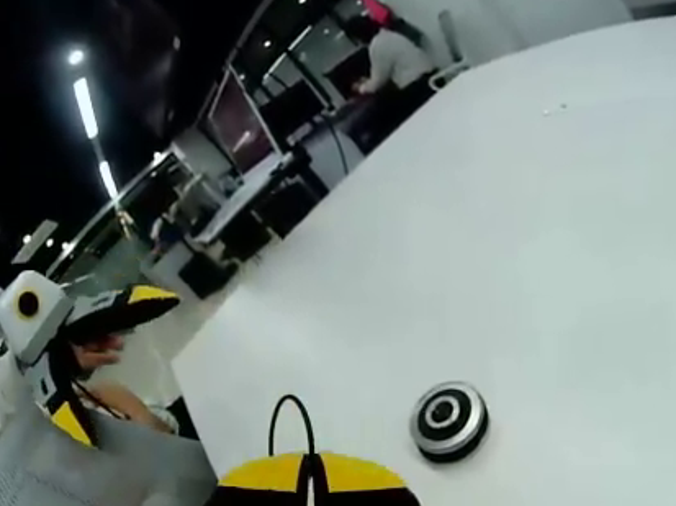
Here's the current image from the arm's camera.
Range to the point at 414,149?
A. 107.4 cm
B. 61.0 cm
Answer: B.
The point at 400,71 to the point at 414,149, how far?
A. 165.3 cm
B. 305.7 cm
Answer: A.
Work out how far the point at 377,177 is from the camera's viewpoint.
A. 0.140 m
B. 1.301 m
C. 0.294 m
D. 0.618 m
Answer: D.
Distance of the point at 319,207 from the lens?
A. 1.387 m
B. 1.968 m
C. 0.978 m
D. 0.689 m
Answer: D.
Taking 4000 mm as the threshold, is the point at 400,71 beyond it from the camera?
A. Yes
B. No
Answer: B.
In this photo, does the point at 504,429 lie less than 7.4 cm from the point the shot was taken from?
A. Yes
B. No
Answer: B.
